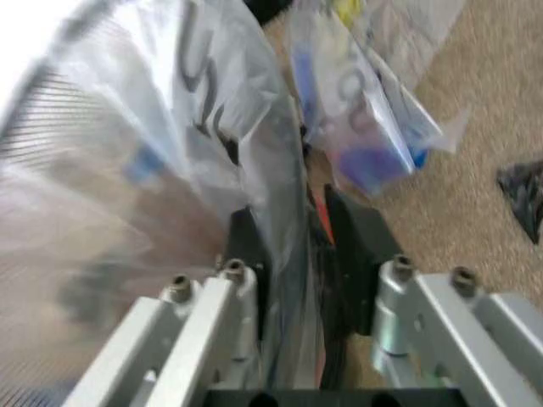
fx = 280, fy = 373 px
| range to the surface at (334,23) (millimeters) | 297 |
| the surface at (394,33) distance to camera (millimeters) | 326 |
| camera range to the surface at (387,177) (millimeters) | 298 |
